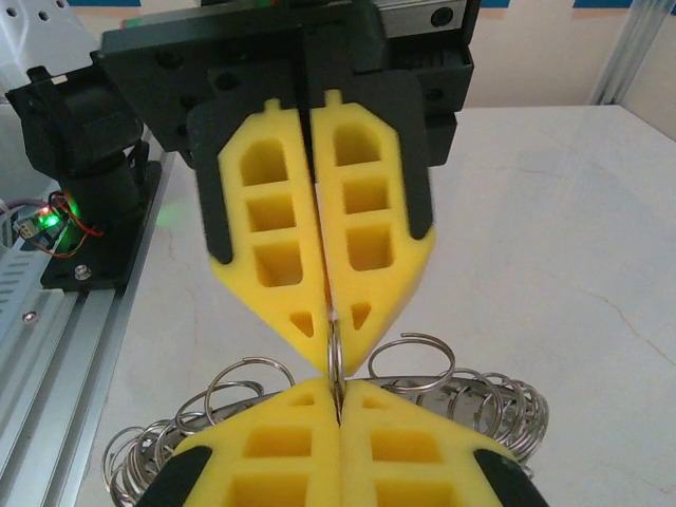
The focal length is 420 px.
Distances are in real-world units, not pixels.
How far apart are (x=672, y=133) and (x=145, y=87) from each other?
2.566ft

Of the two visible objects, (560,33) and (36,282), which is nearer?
(36,282)

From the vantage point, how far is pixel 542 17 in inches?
25.38

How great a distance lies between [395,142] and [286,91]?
0.029 m

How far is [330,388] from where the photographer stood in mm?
85

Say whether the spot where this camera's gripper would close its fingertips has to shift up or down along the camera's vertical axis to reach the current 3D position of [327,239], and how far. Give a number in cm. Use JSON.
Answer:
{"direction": "up", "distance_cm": 3.7}

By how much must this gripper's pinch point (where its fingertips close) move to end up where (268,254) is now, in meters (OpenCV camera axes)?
(-0.017, -0.034, 0.004)

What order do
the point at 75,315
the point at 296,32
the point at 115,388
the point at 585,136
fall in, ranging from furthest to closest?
the point at 585,136, the point at 75,315, the point at 115,388, the point at 296,32

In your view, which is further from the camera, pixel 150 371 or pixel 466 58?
pixel 150 371

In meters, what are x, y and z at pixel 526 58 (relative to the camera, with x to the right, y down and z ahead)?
(0.317, -0.324, 0.685)

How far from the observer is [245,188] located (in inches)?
3.76

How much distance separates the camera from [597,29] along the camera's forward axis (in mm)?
669

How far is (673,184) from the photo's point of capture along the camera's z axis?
50.9 centimetres

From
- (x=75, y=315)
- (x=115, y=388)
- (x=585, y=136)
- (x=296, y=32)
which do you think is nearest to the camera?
(x=296, y=32)

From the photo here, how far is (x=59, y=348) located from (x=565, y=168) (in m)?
0.577

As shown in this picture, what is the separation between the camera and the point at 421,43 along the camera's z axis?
0.405 ft

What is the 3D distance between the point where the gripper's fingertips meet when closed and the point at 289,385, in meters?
0.213

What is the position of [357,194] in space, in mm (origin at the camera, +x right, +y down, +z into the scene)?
(5, -14, 99)

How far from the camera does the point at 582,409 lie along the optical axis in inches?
11.30

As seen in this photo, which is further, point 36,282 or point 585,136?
point 585,136

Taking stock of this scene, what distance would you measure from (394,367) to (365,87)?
0.813 ft

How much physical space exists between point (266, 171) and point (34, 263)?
37.5 cm

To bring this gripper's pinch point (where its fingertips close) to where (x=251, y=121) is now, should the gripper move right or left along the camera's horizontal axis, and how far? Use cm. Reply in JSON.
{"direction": "left", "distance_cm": 2.1}

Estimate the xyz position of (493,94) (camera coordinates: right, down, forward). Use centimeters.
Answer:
(27.5, -27.7, 71.8)

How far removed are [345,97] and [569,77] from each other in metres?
0.790

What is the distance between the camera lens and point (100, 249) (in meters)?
0.380

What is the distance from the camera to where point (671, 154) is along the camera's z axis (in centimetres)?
56.5
